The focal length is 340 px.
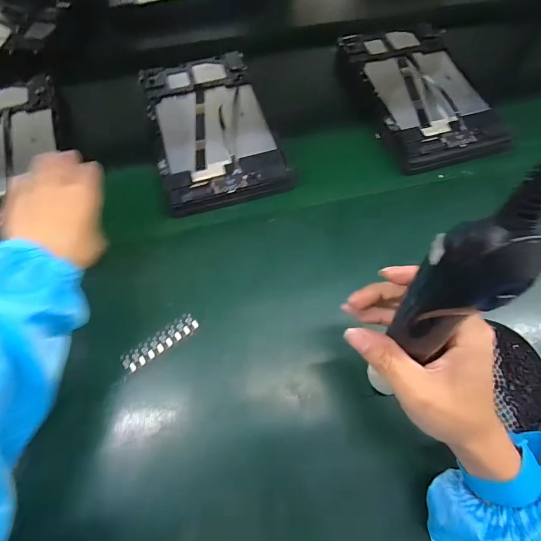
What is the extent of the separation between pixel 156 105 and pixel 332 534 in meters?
0.571

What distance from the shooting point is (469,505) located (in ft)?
0.765

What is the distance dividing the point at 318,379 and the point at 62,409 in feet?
0.982

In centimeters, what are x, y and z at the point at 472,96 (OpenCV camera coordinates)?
(27.2, -23.5, 45.7)

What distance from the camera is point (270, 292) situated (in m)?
0.429

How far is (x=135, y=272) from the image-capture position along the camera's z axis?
1.283 ft

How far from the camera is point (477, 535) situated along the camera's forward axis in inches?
8.60

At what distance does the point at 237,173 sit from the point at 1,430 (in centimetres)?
31.5

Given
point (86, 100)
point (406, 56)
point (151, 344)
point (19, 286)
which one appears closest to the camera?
point (19, 286)

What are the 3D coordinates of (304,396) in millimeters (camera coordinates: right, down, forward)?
(43, 162, 434)

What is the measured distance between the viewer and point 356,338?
0.224m

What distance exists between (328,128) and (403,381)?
1.264 ft

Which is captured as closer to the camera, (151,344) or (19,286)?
(19,286)

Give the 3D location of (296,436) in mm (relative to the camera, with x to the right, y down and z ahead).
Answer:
(33, 215, 438)

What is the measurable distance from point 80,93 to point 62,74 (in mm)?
33

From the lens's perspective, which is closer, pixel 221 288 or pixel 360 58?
pixel 221 288

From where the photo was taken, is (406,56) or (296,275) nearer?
(296,275)

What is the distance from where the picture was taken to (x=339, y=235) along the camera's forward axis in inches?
15.65

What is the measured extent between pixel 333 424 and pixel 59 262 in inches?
13.82

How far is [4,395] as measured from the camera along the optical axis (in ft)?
0.780

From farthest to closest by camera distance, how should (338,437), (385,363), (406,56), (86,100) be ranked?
(86,100)
(406,56)
(338,437)
(385,363)

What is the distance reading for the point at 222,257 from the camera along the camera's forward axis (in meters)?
0.422

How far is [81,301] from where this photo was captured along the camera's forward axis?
0.931 feet
